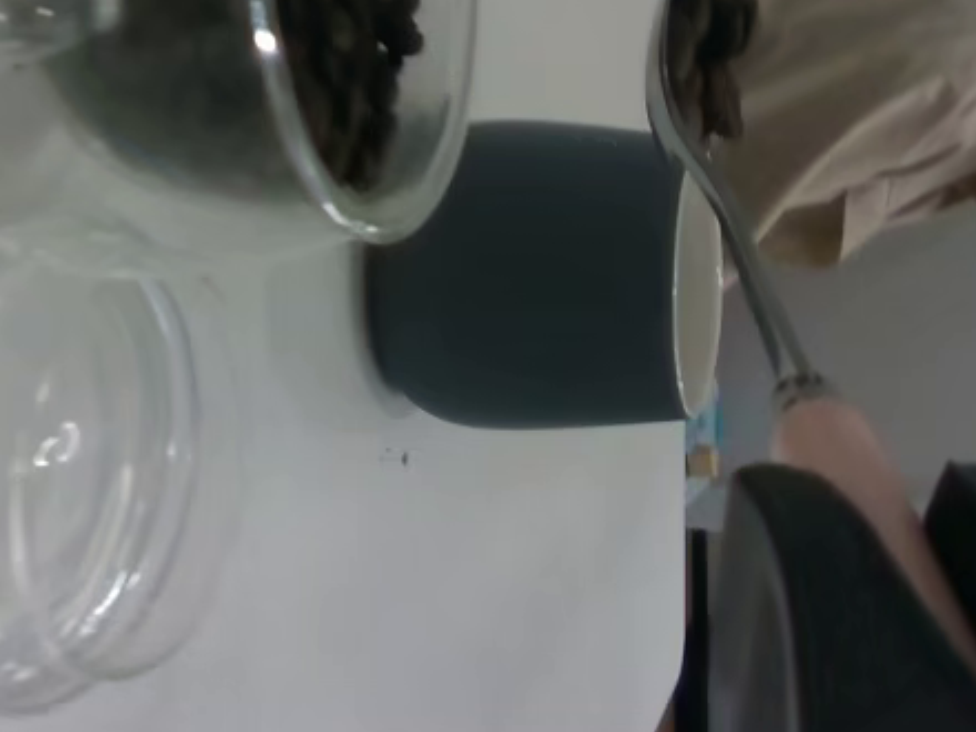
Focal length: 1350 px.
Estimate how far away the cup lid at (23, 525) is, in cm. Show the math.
Real span ≈ 8.0 cm
Opposite edges: (0, 713), (55, 272)
Span in the image = √((55 − 0)² + (713 − 272)²) = 444 px
Distance from the camera = focal length × real span / span in the image = 1350 × 8.0 / 444 = 24.3 cm
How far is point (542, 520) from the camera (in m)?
0.567
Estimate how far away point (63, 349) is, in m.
0.258
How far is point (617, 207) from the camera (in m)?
0.357
